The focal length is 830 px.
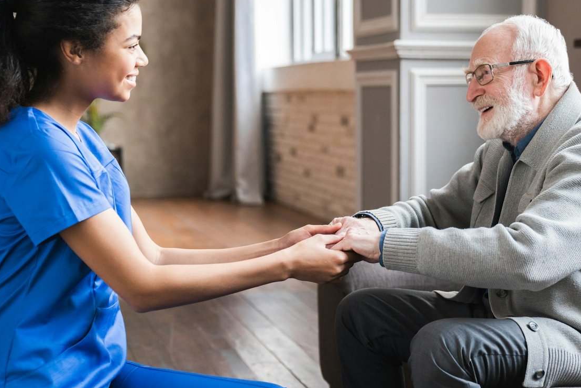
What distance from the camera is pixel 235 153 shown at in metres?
7.58

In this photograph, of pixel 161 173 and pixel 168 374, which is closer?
pixel 168 374

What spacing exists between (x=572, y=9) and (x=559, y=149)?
1.71 metres

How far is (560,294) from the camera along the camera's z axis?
1.64 metres

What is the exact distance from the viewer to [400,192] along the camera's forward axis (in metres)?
3.55

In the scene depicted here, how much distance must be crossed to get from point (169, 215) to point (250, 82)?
58.2 inches

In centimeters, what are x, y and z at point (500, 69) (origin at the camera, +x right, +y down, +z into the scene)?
(47, -28, 186)

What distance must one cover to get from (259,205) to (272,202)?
0.28 metres

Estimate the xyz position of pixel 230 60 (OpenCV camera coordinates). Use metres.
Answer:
(-0.55, -1.23, 7.78)

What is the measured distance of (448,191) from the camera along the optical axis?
2.17 metres

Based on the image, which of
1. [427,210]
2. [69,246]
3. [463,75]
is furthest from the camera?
[463,75]

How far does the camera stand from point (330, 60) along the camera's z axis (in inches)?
248

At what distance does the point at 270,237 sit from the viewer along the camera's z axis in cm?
559

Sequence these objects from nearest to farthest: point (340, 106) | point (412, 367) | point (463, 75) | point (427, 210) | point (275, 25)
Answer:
point (412, 367), point (427, 210), point (463, 75), point (340, 106), point (275, 25)

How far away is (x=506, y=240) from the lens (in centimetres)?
155

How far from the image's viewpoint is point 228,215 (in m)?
6.74

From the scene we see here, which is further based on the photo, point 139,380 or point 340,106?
point 340,106

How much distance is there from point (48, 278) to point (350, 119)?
464 cm

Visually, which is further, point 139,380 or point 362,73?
point 362,73

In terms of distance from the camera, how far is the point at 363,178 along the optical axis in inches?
155

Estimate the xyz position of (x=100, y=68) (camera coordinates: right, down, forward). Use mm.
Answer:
(-332, -220, 1491)

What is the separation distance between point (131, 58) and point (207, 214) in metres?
5.36

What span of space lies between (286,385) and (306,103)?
13.6 ft
